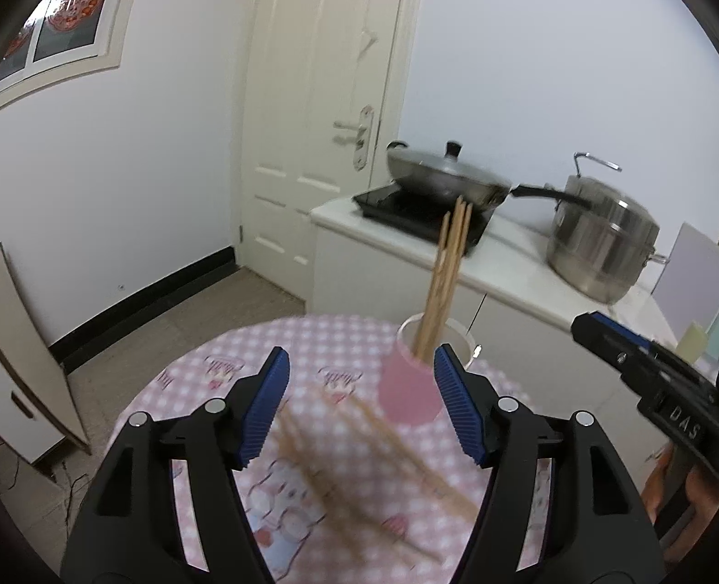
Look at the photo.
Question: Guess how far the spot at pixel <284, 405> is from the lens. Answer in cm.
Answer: Somewhere near 29.9 cm.

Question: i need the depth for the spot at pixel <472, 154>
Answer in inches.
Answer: Looks like 30.6 in.

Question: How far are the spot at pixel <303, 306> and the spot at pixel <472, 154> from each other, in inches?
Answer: Straight line: 43.9 in.

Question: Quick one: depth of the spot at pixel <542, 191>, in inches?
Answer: It's roughly 17.2 in from the lens.

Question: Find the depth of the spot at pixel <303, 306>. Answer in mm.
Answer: Roughly 1509 mm.

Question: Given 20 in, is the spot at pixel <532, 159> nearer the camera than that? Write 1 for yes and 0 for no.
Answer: 0

